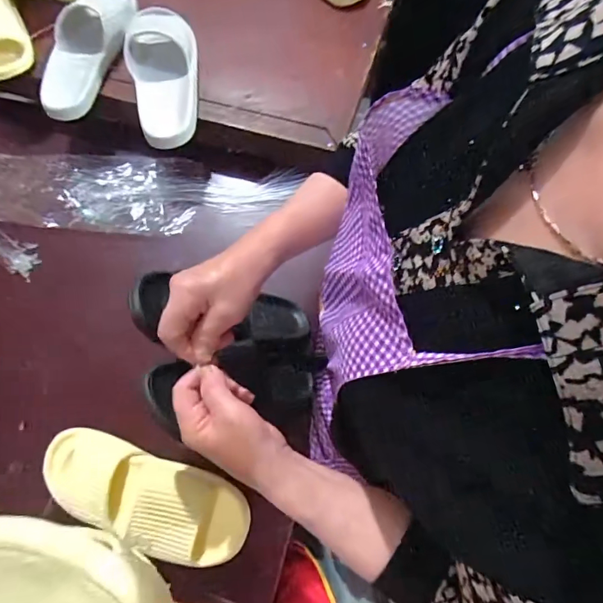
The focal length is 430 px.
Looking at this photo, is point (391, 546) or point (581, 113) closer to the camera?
point (581, 113)

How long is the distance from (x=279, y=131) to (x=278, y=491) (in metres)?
0.53

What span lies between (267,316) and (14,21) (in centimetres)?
63.5

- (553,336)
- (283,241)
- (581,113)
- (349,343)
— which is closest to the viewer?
(553,336)

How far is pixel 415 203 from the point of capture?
13.15 inches

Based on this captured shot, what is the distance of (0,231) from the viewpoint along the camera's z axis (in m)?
0.67

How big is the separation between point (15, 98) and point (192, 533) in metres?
0.82

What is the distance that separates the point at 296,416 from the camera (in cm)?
59.9

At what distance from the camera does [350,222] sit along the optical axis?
375 mm

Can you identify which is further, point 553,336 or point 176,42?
point 176,42

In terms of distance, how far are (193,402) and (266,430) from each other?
0.219 feet

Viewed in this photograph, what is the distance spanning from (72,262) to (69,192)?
0.385ft

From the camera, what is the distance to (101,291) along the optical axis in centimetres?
68.4

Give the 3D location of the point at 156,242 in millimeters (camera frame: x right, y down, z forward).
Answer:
(-236, -96, 682)

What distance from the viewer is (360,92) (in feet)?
2.29

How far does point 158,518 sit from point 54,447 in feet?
0.67

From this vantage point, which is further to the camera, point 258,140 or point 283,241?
point 258,140

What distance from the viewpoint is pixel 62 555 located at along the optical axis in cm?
21.8

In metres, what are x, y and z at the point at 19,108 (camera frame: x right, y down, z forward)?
(-0.546, -0.373, 0.798)

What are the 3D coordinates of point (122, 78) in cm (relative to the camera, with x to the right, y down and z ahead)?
(-29.3, -36.1, 68.2)

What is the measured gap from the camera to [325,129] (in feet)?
2.21

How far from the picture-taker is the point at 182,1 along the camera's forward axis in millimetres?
841

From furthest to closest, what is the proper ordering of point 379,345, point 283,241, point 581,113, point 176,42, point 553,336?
point 176,42 > point 283,241 > point 379,345 > point 581,113 > point 553,336
